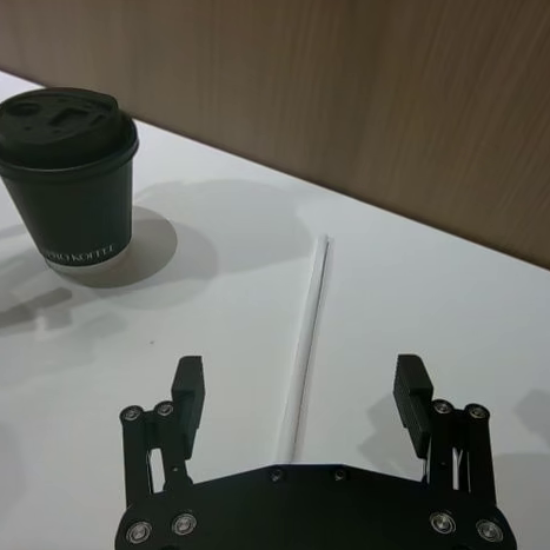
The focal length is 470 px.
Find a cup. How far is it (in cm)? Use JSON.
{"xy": [60, 146], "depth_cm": 25.1}
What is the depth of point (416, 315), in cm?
33.8
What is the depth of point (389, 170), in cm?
39.9
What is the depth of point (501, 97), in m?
0.324
